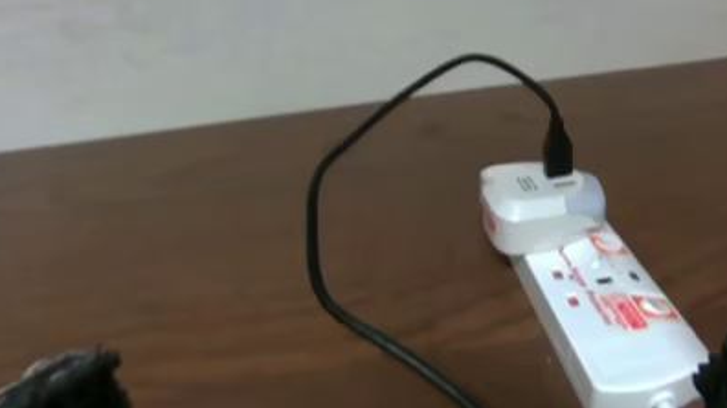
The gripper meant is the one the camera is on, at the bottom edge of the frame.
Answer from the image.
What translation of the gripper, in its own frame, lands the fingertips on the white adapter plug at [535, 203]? 7.7 centimetres to the right, 7.9 centimetres down, 22.9 centimetres forward
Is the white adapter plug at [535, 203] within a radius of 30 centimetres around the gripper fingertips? yes
